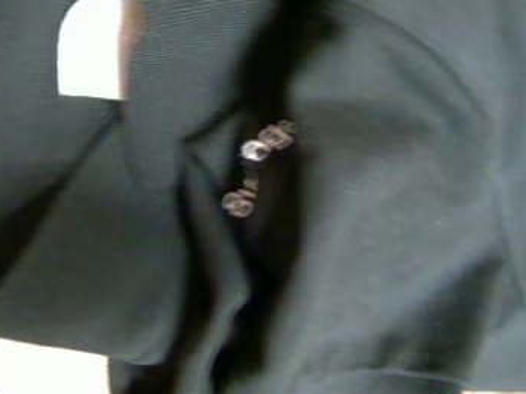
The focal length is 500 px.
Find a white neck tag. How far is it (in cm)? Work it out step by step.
Location: (104, 23)
Endpoints: (60, 40), (132, 47)
Size in the image = √((132 − 60)² + (47 − 40)²) = 72 px
Physical size ≈ 2.2 cm
Distance = focal length × physical size ÷ size in the image = 500 × 2.2 ÷ 72 = 15.3 cm
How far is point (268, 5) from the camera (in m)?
0.162
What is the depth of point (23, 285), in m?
0.162
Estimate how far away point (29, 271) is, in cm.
16.3
